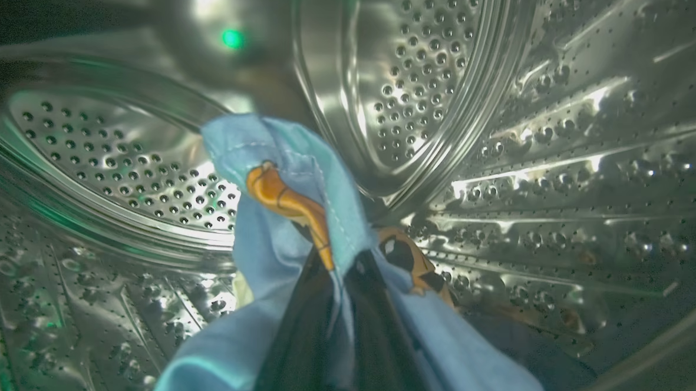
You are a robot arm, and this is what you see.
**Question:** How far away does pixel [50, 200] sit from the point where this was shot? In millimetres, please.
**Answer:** 260

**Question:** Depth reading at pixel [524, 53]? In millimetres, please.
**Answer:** 232

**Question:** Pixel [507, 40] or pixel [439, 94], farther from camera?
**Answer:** pixel [439, 94]

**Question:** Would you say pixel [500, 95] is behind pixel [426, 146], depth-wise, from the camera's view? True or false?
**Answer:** false

